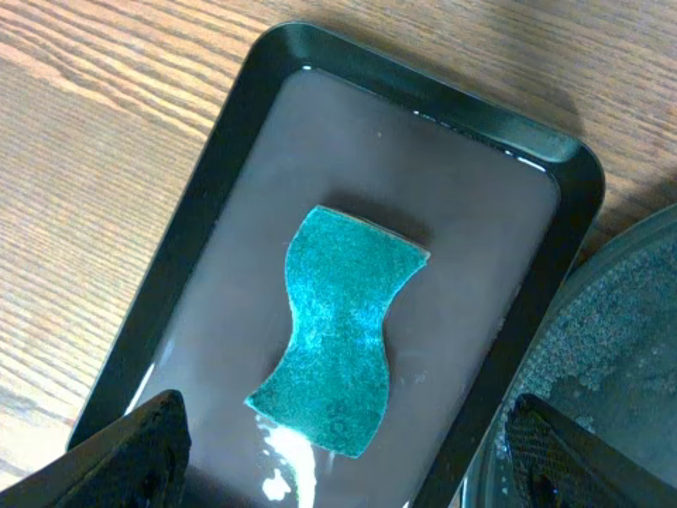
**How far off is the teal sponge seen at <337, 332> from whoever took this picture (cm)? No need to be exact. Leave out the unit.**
24

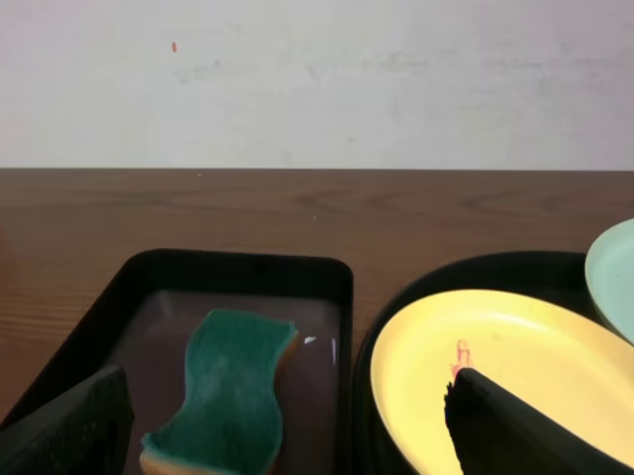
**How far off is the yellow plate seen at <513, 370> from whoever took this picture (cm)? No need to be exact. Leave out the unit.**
30

